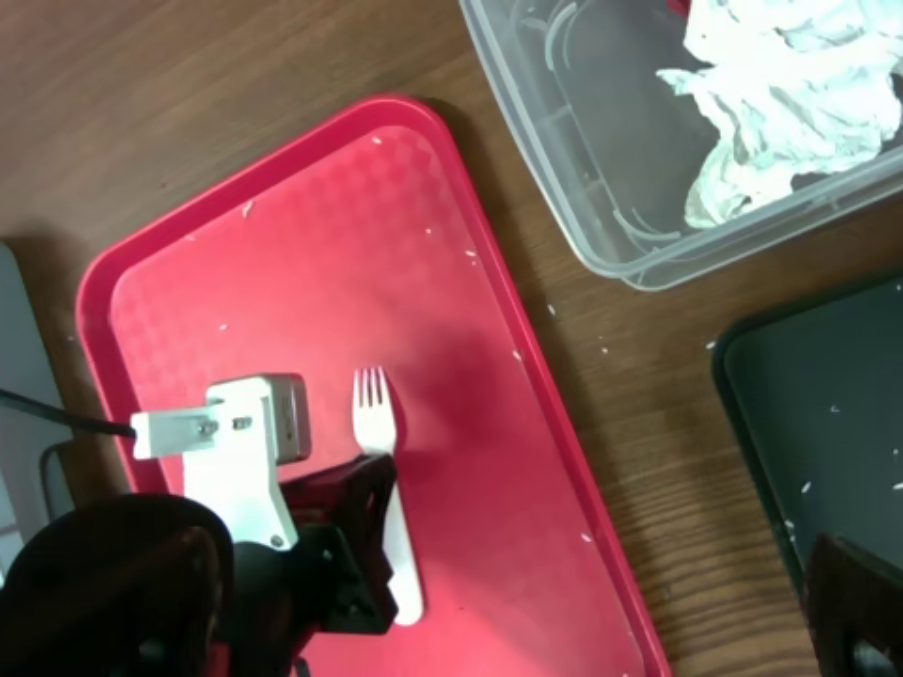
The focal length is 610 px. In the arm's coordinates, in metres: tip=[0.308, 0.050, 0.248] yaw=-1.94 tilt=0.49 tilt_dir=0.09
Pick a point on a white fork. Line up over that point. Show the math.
White fork: at (375, 429)
Where the gripper would land: (616, 400)
Gap right in the picture ≈ -0.141 m
Gap up in the picture ≈ -0.020 m
Picture right, in the arm's axes = (cos(yaw), sin(yaw)) = (cos(-1.94), sin(-1.94)) = (-0.361, -0.933)
Picture up, in the arm's axes = (-sin(yaw), cos(yaw)) = (0.933, -0.361)
Move = gap right * picture right + gap up * picture up = -0.141 * (-0.361, -0.933) + (-0.020) * (0.933, -0.361) = (0.032, 0.139) m
Target = tip + move = (0.308, 0.050) + (0.032, 0.139) = (0.340, 0.189) m
Length of the move = sqrt(0.032^2 + 0.139^2) = 0.143 m
Lined up to begin with (within 0.02 m)? 0.143 >= 0.02, so no
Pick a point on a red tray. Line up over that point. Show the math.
Red tray: at (320, 273)
Where the gripper would land: (616, 400)
Gap right in the picture ≈ -0.186 m
Gap up in the picture ≈ 0.076 m
Picture right, in the arm's axes = (cos(yaw), sin(yaw)) = (cos(-1.94), sin(-1.94)) = (-0.361, -0.933)
Picture up, in the arm's axes = (-sin(yaw), cos(yaw)) = (0.933, -0.361)
Move = gap right * picture right + gap up * picture up = -0.186 * (-0.361, -0.933) + 0.076 * (0.933, -0.361) = (0.138, 0.146) m
Target = tip + move = (0.308, 0.050) + (0.138, 0.146) = (0.446, 0.196) m
Length of the move = sqrt(0.138^2 + 0.146^2) = 0.201 m
Lined up to begin with (within 0.02 m)? 0.201 >= 0.02, so no
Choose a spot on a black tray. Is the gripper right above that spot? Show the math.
Black tray: at (830, 365)
Where the gripper would land: (616, 400)
Gap right in the picture ≈ 0.112 m
Gap up in the picture ≈ 0.022 m
Picture right, in the arm's axes = (cos(yaw), sin(yaw)) = (cos(-1.94), sin(-1.94)) = (-0.361, -0.933)
Picture up, in the arm's axes = (-sin(yaw), cos(yaw)) = (0.933, -0.361)
Move = gap right * picture right + gap up * picture up = 0.112 * (-0.361, -0.933) + 0.022 * (0.933, -0.361) = (-0.020, -0.112) m
Target = tip + move = (0.308, 0.050) + (-0.020, -0.112) = (0.288, -0.062) m
Length of the move = sqrt((-0.020)^2 + (-0.112)^2) = 0.114 m
Lined up (within 0.02 m)? 0.114 >= 0.02, so no
